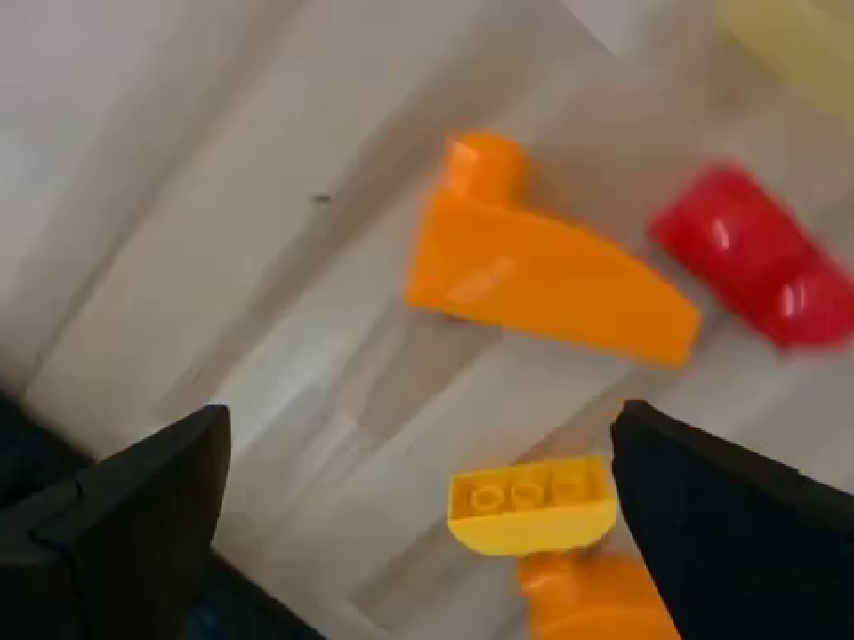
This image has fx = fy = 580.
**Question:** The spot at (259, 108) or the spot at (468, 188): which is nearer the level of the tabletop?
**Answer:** spot at (259, 108)

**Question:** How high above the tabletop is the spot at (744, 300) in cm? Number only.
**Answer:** 2.9

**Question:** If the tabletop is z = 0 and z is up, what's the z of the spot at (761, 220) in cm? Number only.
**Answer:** 3.5

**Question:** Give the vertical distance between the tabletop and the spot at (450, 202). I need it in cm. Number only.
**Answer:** 3.1

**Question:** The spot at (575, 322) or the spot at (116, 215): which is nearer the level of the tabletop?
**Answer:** spot at (116, 215)

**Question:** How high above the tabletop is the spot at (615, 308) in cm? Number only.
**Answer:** 3.2

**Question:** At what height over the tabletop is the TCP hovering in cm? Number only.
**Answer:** 12.3

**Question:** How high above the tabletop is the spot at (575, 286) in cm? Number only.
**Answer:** 3.2

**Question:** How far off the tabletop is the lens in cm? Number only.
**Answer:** 21.8

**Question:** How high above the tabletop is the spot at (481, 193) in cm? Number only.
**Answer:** 2.9

